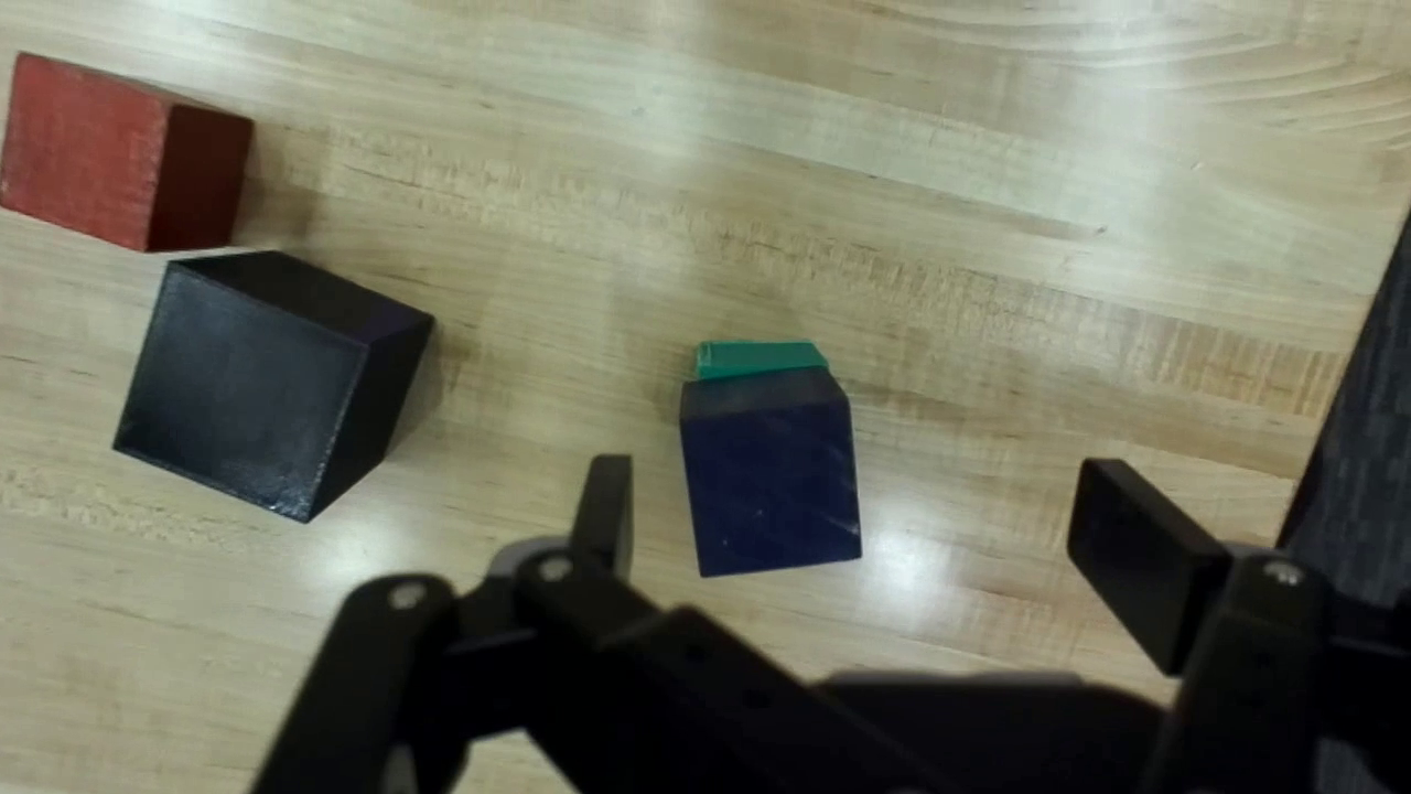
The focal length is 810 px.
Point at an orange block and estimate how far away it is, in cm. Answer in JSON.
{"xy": [87, 154], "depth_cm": 25.8}
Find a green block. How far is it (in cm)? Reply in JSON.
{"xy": [761, 356], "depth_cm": 29.9}
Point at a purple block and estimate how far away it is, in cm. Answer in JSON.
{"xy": [772, 485], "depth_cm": 23.0}
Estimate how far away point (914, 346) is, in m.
0.323
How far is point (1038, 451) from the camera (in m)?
0.333
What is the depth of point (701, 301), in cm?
31.8
